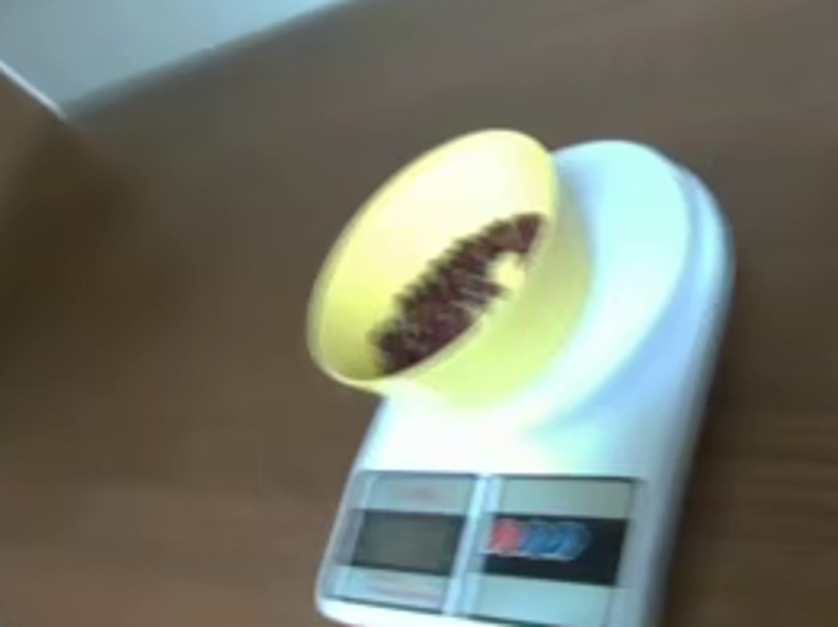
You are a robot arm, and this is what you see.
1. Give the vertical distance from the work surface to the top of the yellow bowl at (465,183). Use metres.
0.079 m
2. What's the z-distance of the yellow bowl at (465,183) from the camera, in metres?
0.446 m
